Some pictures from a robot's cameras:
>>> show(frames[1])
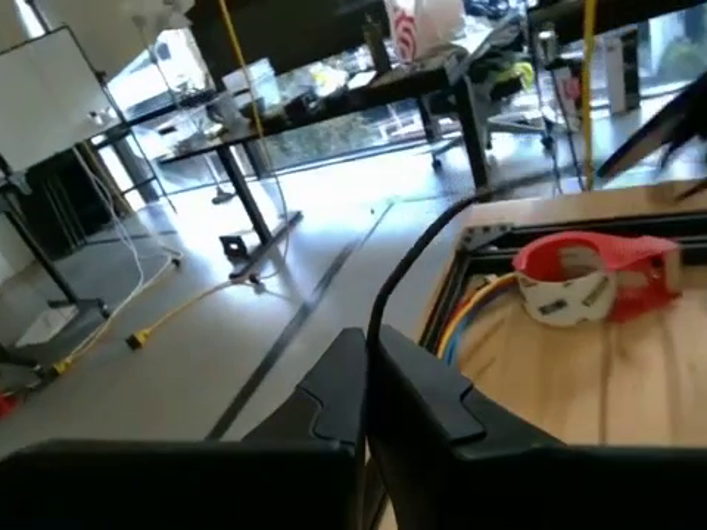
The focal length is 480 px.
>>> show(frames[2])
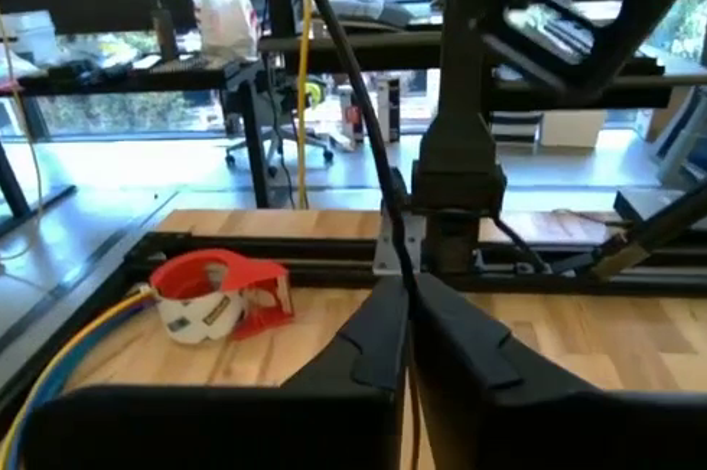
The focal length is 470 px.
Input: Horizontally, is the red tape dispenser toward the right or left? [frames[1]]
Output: right
